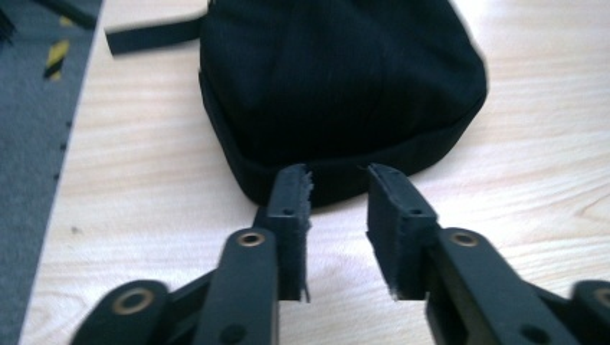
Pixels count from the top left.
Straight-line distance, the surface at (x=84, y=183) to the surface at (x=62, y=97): 97.9 centimetres.
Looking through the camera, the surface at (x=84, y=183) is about 16.4 centimetres away.
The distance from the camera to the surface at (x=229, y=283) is 5.8 centimetres.
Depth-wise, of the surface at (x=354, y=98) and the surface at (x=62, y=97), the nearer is the surface at (x=354, y=98).
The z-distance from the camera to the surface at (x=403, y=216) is 7.5 centimetres.
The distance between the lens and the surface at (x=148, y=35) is 22.8 centimetres.
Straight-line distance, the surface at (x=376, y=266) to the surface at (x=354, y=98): 8.2 centimetres.
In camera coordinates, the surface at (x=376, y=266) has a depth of 15.4 centimetres.
